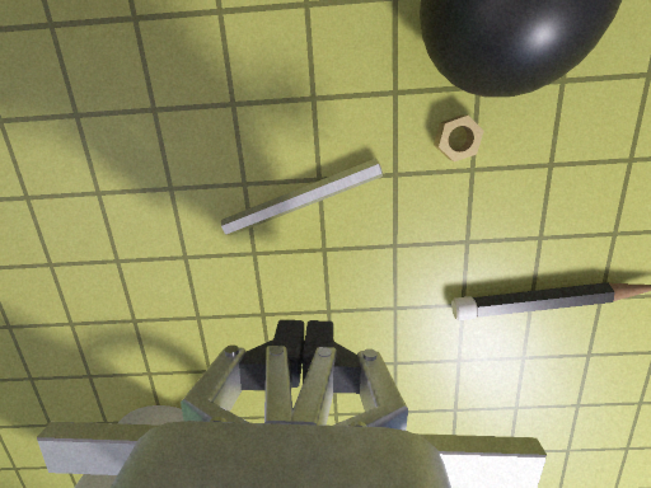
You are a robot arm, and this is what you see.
camera to the pencil @ 543,299 distance pls
A rough figure will do.
=> 17 centimeters.
Of pixel 458,453 and the nut @ 469,142, which lies nearer to the camera?
=> Pixel 458,453.
Camera distance of pixel 235,243? A rough figure will do.
=> 18 centimeters.
Could you estimate how far pixel 618,48 is from the camera? A rough figure will do.
=> 15 centimeters.
Pixel 112,196 and pixel 565,417: which is further from the camera?
=> Pixel 565,417.
Find the distance between pixel 427,261 and the camera. A rough figure will do.
=> 18 centimeters.
How far from the camera would you say pixel 148,13 is? A rough figure will do.
=> 14 centimeters.
What distance separates pixel 565,417 from pixel 112,196? A rough figure will do.
=> 26 centimeters.
